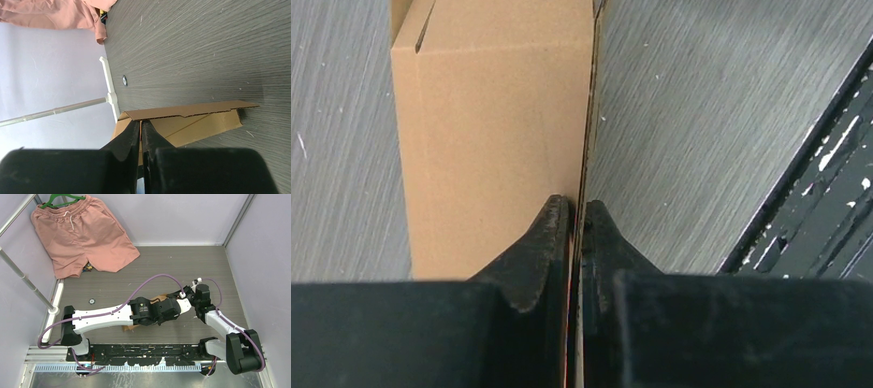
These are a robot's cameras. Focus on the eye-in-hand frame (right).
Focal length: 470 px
The gripper needs to line up with the paper box @ <492, 128>; what side-to-side move does that take?
Answer: 2.7 centimetres left to line up with the paper box @ <492, 128>.
Quick check: fingertips to the paper box @ <492, 128>, along the approach axis, how far?
Answer: Approximately 2.4 centimetres.
